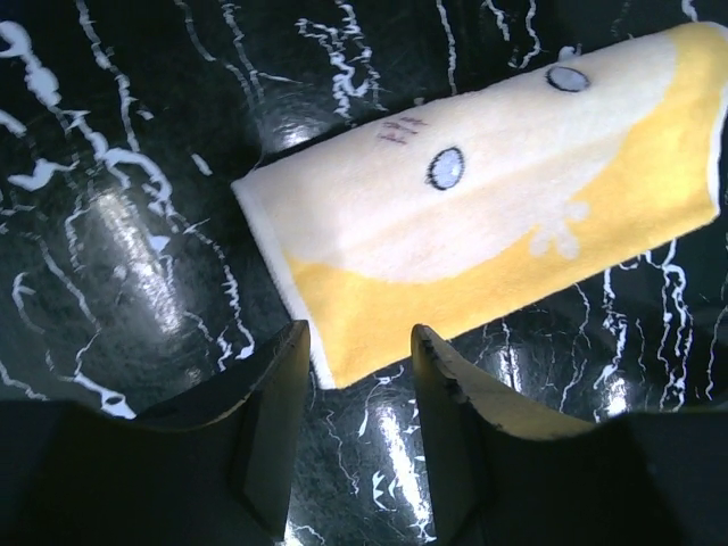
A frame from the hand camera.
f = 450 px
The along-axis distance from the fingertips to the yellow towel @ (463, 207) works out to 8.0 cm.
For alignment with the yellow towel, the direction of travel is right.
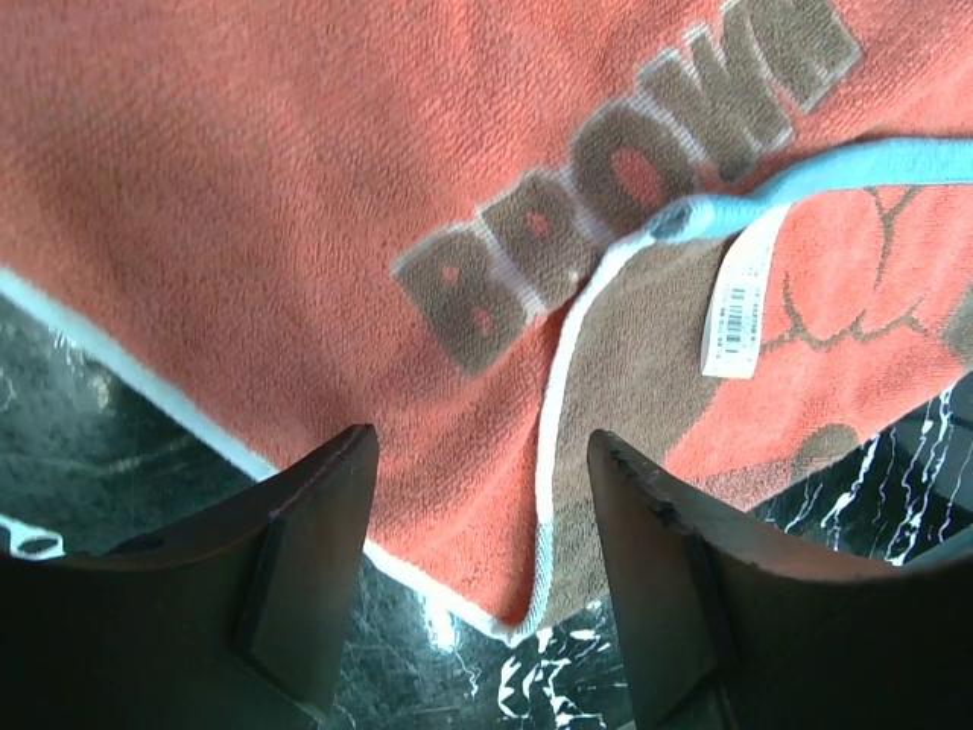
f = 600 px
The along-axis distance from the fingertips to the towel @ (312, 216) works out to 2.9 cm.
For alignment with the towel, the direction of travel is left.
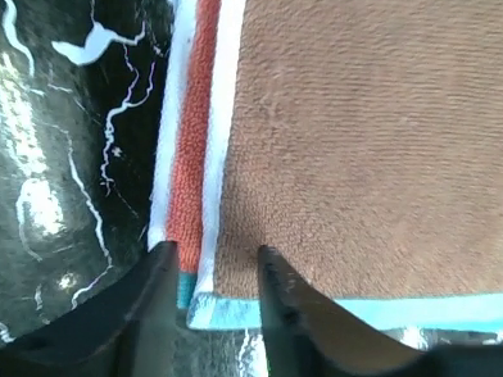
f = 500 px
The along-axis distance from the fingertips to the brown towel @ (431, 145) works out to 3.2 cm.
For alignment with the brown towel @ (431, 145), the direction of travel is right.
